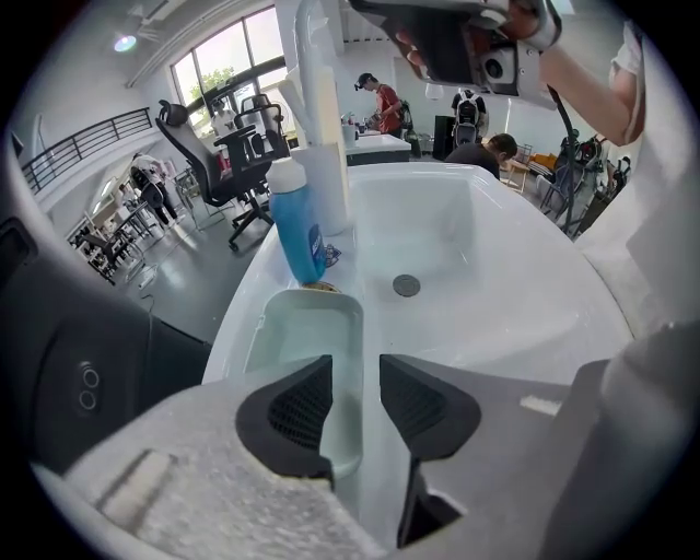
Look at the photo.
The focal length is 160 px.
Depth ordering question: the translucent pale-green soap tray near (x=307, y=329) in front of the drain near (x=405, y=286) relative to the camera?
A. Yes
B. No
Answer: A
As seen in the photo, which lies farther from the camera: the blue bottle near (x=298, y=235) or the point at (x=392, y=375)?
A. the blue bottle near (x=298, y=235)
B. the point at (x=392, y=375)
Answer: A
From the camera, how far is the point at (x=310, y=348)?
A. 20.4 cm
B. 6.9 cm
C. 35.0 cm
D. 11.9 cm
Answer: D
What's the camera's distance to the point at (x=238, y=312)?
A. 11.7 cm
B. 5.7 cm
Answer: A
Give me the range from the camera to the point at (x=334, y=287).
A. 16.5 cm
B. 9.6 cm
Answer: A
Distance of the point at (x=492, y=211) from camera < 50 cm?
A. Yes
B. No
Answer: A
